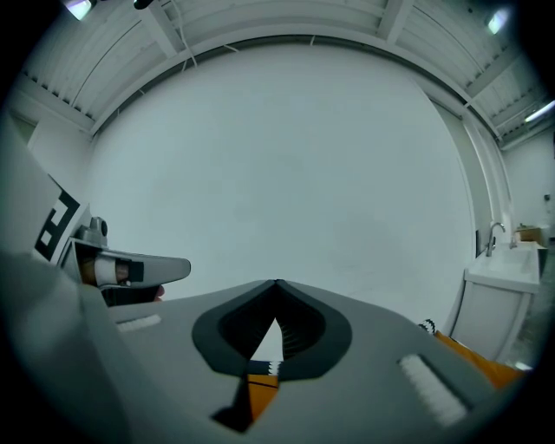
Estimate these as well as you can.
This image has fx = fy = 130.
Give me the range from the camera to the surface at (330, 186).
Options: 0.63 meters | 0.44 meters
0.44 meters
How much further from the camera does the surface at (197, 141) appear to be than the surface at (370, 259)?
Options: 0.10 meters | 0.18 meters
0.10 meters
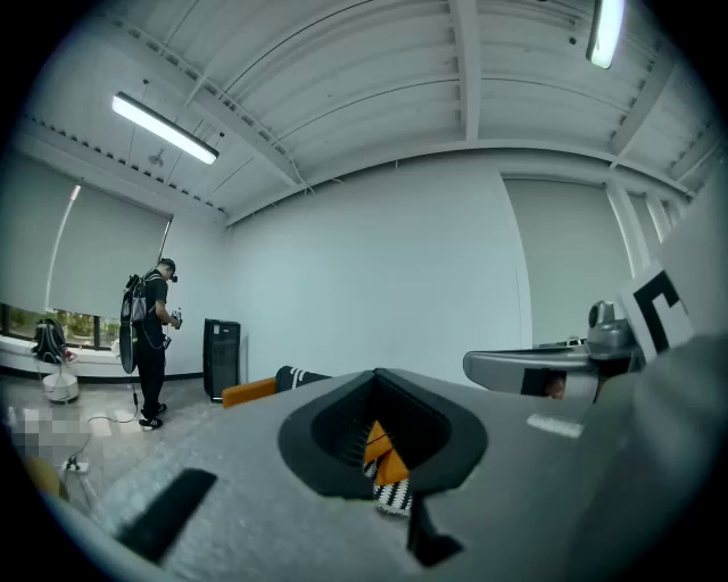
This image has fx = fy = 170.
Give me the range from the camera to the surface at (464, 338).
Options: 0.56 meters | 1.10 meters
1.10 meters
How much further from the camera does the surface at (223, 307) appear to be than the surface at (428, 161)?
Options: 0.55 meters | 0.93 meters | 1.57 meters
0.93 meters
